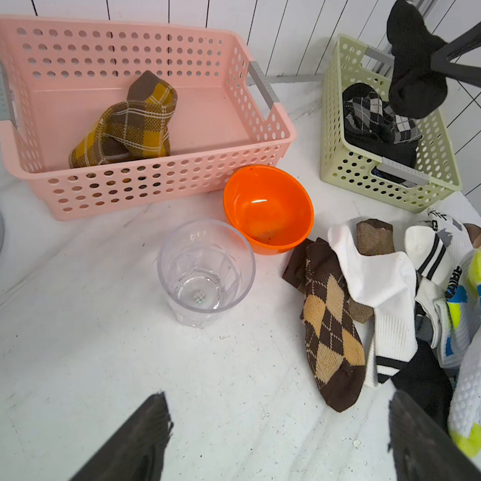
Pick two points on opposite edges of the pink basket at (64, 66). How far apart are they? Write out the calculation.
Physical size ≈ 22.3 cm
Edge pixels: (128, 22), (158, 200)
Apparent size = √((158 - 128)² + (200 - 22)²) = 181 px
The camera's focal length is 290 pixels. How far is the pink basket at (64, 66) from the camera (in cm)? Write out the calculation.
Distance = focal length × physical size / apparent size = 290 × 22.3 / 181 = 35.7 cm
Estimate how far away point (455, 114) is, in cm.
62.2
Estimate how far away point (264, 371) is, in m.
0.309
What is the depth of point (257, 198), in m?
0.380
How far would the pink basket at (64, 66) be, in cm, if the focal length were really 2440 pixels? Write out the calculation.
Distance = focal length × physical size / apparent size = 2440 × 22.3 / 181 = 300.6 cm
